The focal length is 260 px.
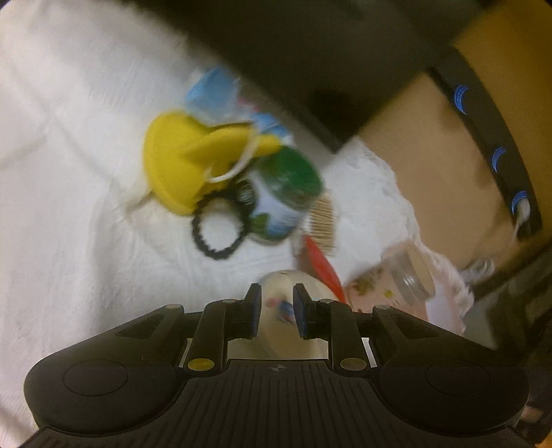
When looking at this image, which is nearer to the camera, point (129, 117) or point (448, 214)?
point (129, 117)

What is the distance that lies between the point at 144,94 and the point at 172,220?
15.1 centimetres

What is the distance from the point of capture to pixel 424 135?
40.3 centimetres

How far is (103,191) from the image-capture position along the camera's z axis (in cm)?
16.2

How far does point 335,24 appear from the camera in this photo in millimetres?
258

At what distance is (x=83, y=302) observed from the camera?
0.12 m

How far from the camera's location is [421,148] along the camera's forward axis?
41.7cm

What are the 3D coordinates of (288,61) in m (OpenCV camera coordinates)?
(0.014, -0.233, 0.298)

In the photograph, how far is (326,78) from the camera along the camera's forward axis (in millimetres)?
298

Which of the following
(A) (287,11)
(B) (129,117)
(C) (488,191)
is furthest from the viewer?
(C) (488,191)

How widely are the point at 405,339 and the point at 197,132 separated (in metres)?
0.19

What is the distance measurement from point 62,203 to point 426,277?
0.37 metres

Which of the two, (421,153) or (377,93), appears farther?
(421,153)

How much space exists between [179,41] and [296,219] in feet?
1.20

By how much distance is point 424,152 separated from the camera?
419mm

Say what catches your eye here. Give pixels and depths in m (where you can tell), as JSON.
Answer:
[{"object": "beige round pad pack", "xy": [286, 283]}, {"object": "red sponge", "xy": [321, 265], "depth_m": 0.284}, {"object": "yellow soft toy", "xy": [176, 162], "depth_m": 0.184}, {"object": "blue face mask", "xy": [210, 93]}, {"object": "black hair tie", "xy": [217, 227]}]

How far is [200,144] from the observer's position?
0.555 ft

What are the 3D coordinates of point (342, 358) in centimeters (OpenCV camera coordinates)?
(1.8, 3.6, 6.4)
